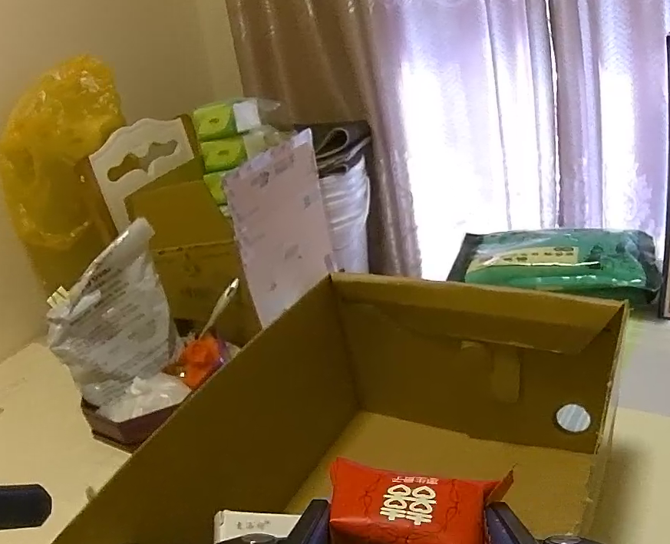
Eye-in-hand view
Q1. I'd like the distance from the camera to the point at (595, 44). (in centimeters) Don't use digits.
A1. one hundred twenty-four centimetres

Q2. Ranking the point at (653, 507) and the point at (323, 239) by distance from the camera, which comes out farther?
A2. the point at (323, 239)

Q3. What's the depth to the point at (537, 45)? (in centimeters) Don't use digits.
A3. one hundred thirty-two centimetres

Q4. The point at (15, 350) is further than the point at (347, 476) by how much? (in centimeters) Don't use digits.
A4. one hundred thirty-one centimetres

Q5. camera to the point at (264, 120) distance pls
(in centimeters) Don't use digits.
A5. one hundred thirty-nine centimetres

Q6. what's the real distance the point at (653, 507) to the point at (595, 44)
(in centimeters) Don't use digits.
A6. one hundred twenty-six centimetres

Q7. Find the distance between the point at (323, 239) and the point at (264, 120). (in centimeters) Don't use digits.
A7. thirty-four centimetres

